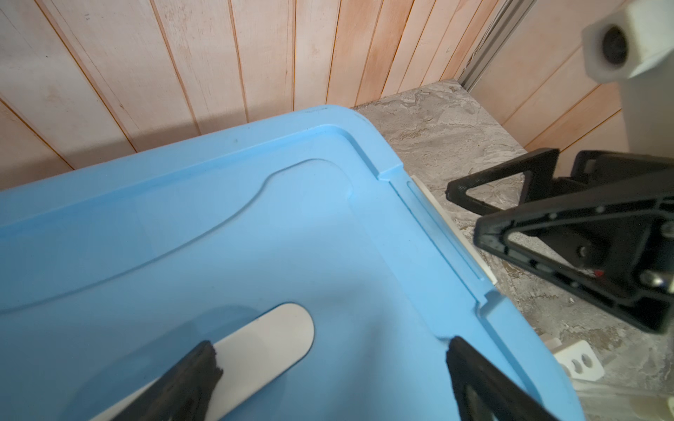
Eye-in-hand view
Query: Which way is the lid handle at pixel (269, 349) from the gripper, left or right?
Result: left
